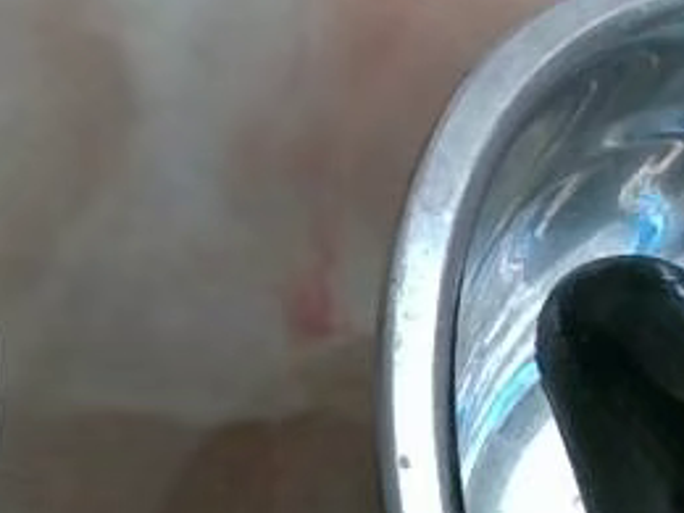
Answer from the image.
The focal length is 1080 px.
Input: Am I right that pixel (x=506, y=51) is closer to the camera than pixel (x=309, y=22), or not? Yes or no?
Output: Yes.
Input: Which is the more distant of pixel (x=445, y=261) and pixel (x=114, y=401)?
Output: Pixel (x=114, y=401).
Input: If I'm looking through this camera, how far away is pixel (x=167, y=122), in mm?
Output: 158 mm.
Input: What's the z-distance of pixel (x=345, y=261) from the camera, in mm?
Output: 156 mm.
Input: the depth at pixel (x=48, y=88), in mm?
Output: 153 mm.
Input: how far away is pixel (x=445, y=261) from pixel (x=309, y=22)
Report lengths in mm.
Output: 95 mm.
Input: Calculate the distance from pixel (x=114, y=401) to pixel (x=345, y=261). Report lengths in mm.
Output: 42 mm.
